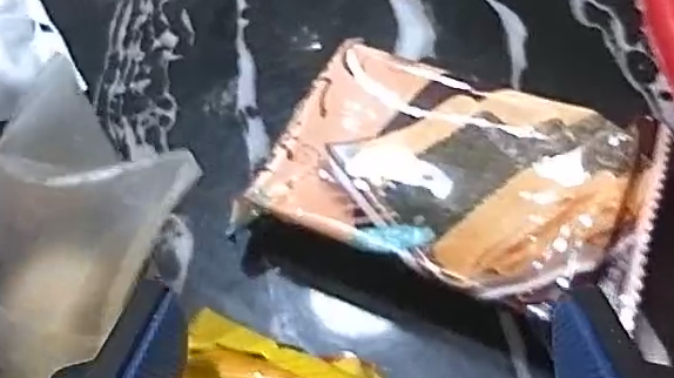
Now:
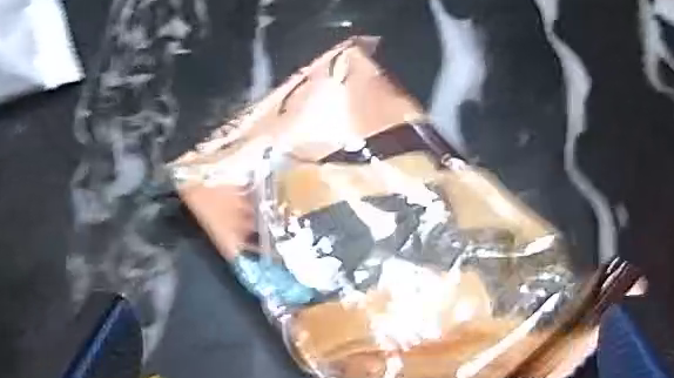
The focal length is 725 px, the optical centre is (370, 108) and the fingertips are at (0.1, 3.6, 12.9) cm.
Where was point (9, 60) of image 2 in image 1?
[24, 82]
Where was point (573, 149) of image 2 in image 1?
[518, 82]
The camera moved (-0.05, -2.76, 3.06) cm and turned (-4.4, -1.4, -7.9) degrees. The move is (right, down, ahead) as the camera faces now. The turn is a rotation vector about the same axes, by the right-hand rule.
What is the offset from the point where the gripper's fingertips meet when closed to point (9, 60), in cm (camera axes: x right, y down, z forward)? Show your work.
Same point in image 1: (24, 82)
Lens distortion: significant, but it mostly cancels in the depth
Corrected for the turn = (24, 82) rotated by (4.4, 1.4, 7.9) degrees = (53, -19)
Shift in y = -19 - 60 = -79 px
Pixels from centre = -19 - 108 = -127 px
Depth = (focal length * move down - pixels from centre * move ahead) / shift = (725 * (-2.76) - (-127) * 3.06) / (-79) = (-2001 - (-388.62)) / (-79) = -1612.38 / (-79) = 20.4 cm
Right of the camera ~ -11.1 cm
Down from the camera ~ -1.5 cm
Offset = (right, down, depth) - fingertips = (-11.1, -1.5, 20.4) - (0.1, 3.6, 12.9) = (-11.2, -5.1, 7.5) cm
Would the fingertips close on that exact spot? no
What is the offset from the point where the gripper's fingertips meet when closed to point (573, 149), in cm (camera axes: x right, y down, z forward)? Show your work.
Same point in image 1: (518, 82)
Lens distortion: small
Corrected for the turn = (518, 82) rotated by (4.4, 1.4, 7.9) degrees = (543, 48)
Shift in y = 48 - 149 = -101 px
Pixels from centre = 48 - 108 = -60 px
Depth = (focal length * move down - pixels from centre * move ahead) / shift = (725 * (-2.76) - (-60) * 3.06) / (-101) = (-2001 - (-183.6)) / (-101) = -1817.4 / (-101) = 18.0 cm
Right of the camera ~ 5.2 cm
Down from the camera ~ 1.1 cm
Offset = (right, down, depth) - fingertips = (5.2, 1.1, 18.0) - (0.1, 3.6, 12.9) = (5.1, -2.5, 5.1) cm
Would the fingertips close on that exact spot? no
